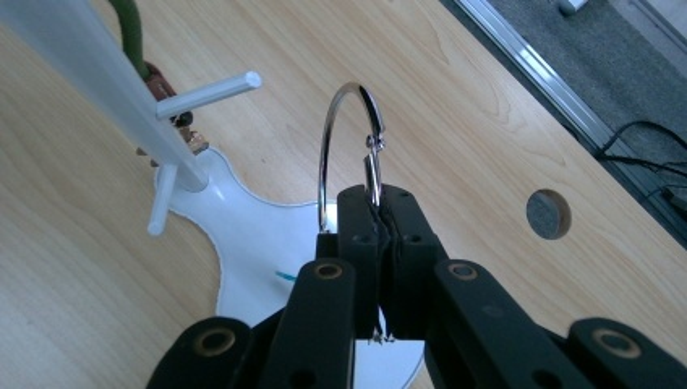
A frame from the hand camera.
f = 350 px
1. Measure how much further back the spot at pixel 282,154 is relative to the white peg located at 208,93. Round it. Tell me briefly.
My estimate is 6 inches.
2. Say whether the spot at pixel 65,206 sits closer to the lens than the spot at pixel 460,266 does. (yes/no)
no
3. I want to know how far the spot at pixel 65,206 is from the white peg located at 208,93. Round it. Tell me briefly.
Around 8 inches.
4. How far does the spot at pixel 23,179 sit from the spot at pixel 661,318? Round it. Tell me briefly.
roughly 22 inches
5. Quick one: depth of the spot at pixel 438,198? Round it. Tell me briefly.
About 12 inches from the camera.
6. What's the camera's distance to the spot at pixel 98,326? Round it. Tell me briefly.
It's roughly 10 inches from the lens.
